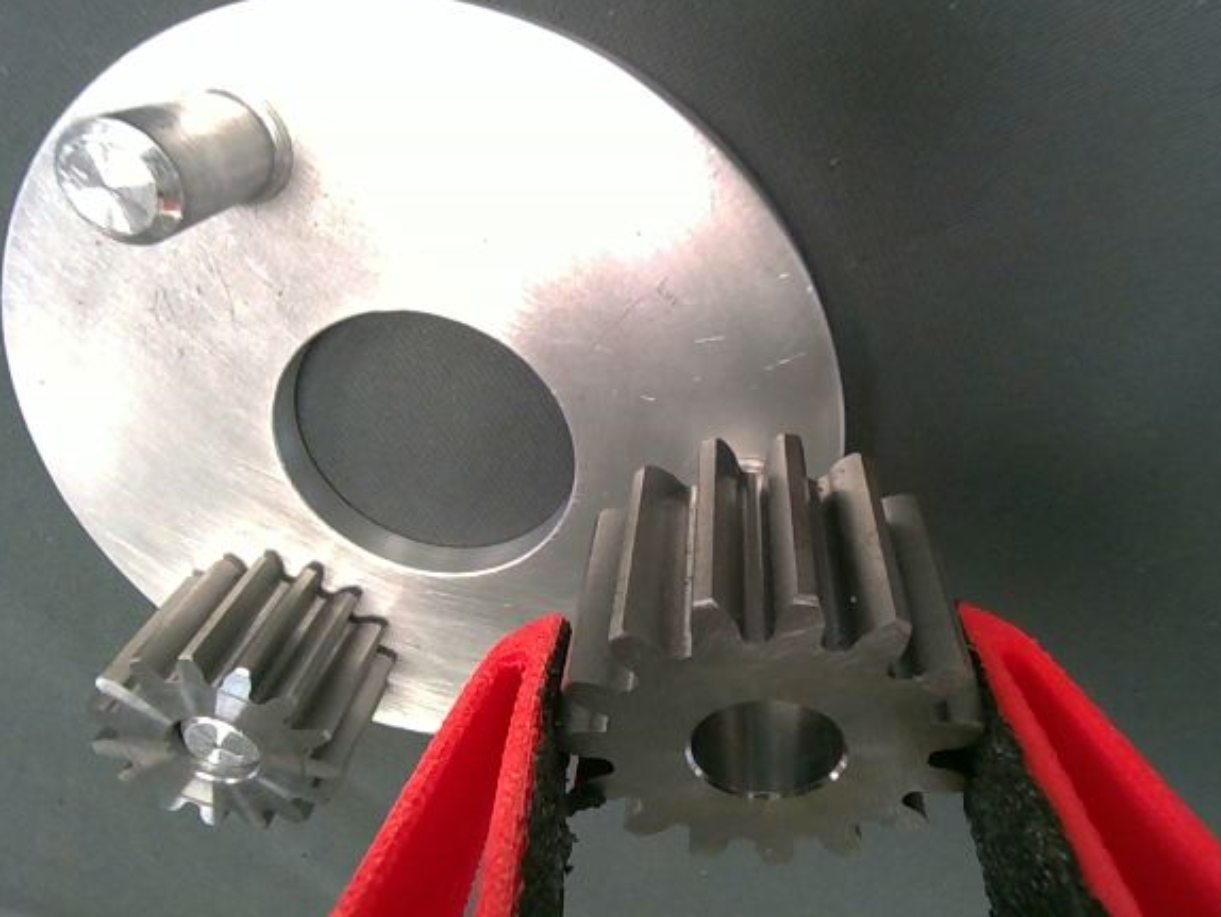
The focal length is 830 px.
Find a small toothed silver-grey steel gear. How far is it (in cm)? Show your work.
Location: (237, 705)
Endpoints: (169, 806), (320, 572)
Size in the image = sqrt((320 - 169)**2 + (806 - 572)**2) = 278 px
Real size ~ 4.5 cm
Distance = focal length * real size / size in the image = 830 * 4.5 / 278 = 13.4 cm
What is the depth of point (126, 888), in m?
0.215
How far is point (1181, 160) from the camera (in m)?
0.112
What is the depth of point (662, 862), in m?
0.195
